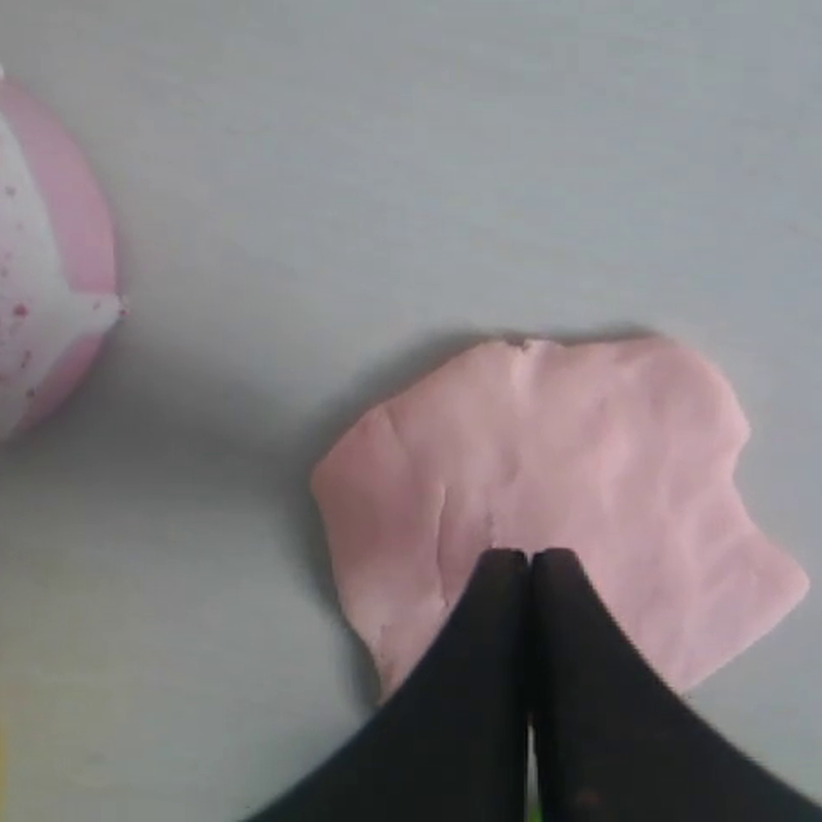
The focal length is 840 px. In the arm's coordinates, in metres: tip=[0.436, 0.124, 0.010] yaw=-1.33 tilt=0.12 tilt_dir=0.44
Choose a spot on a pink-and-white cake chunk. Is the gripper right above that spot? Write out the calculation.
Pink-and-white cake chunk: pixel (28, 257)
Where the gripper would land: (531, 540)
Error right in the picture ≈ -0.071 m
Error up in the picture ≈ 0.048 m
Picture right, in the arm's axes = (cos(yaw), sin(yaw)) = (cos(-1.33), sin(-1.33)) = (0.238, -0.971)
Picture up, in the arm's axes = (-sin(yaw), cos(yaw)) = (0.971, 0.238)
Move = error right × picture right + error up × picture up = -0.071 × (0.238, -0.971) + 0.048 × (0.971, 0.238) = (0.030, 0.080) m
New position = tip + move = (0.436, 0.124) + (0.030, 0.080) = (0.466, 0.204) m
Length of the move = √(0.030² + 0.080²) = 0.085 m
Lined up (within 0.02 m)? 0.085 ≥ 0.02, so no
